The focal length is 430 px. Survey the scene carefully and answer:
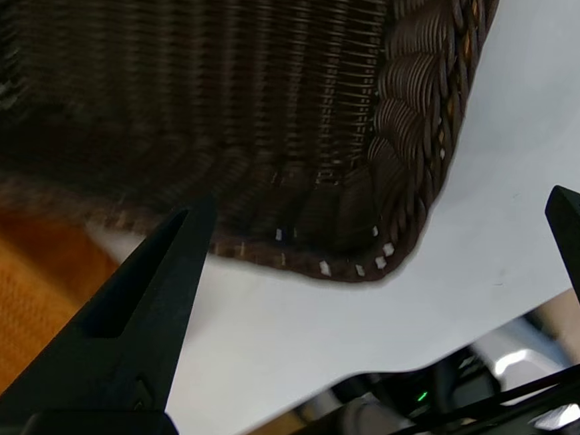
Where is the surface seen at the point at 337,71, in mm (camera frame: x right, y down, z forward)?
(30, -89, 261)

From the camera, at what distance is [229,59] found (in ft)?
0.898

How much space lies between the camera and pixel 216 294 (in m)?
0.373

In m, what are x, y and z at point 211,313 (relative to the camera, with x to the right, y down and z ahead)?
(-0.066, 0.082, 0.380)

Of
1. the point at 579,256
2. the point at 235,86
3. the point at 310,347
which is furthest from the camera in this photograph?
the point at 310,347

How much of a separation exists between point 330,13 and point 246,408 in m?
0.336

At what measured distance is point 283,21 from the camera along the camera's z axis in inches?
10.27

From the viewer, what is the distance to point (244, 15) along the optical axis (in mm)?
264

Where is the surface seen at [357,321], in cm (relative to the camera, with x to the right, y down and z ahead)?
(5.7, 8.5, 35.1)

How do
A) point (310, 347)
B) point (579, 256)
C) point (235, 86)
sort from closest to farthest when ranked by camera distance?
1. point (579, 256)
2. point (235, 86)
3. point (310, 347)

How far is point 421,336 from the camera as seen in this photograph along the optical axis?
0.341 meters

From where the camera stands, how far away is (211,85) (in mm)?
280

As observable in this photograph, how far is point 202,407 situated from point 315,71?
318 mm

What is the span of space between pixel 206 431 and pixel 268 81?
33.0 centimetres

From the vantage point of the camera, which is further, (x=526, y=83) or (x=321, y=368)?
(x=321, y=368)

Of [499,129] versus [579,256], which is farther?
[499,129]

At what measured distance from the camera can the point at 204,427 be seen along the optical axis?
16.42 inches

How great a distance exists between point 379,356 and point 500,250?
132mm

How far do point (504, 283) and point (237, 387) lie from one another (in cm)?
24.9

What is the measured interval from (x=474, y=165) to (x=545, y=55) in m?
0.086

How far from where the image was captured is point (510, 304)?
319mm

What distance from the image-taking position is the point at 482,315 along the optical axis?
32.7 cm
